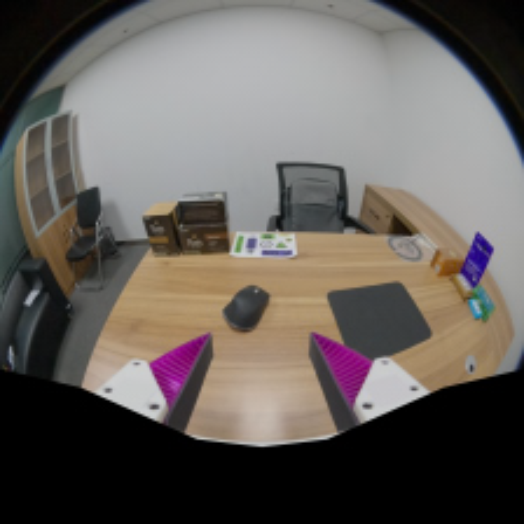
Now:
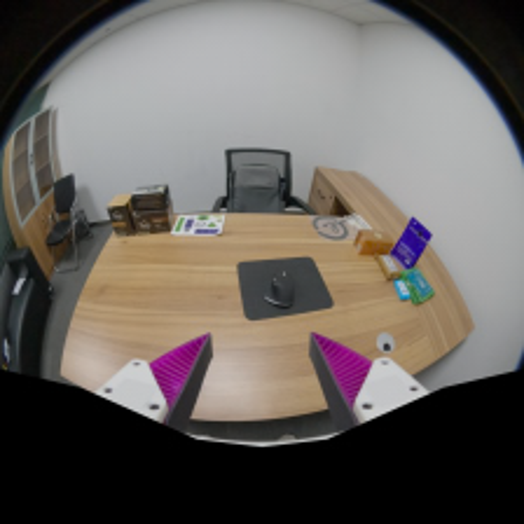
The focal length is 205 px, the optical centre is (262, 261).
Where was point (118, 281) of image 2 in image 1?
[159, 316]
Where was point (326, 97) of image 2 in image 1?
[365, 110]
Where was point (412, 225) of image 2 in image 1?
[477, 240]
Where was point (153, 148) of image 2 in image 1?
[188, 164]
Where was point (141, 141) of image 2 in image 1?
[175, 155]
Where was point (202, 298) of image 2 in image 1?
[291, 342]
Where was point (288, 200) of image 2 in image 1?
[346, 219]
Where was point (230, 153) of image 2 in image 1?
[281, 167]
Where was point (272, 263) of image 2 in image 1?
[365, 291]
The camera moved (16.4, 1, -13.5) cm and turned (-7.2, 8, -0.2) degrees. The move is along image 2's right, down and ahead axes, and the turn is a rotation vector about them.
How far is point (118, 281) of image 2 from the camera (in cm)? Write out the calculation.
Same point in image 1: (159, 316)
Lens distortion: too large to triangulate
Depth by eye ≈ 52.9 cm
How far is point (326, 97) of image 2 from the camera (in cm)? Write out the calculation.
Same point in image 1: (365, 110)
Lens distortion: too large to triangulate
Depth by eye ≈ 128.8 cm
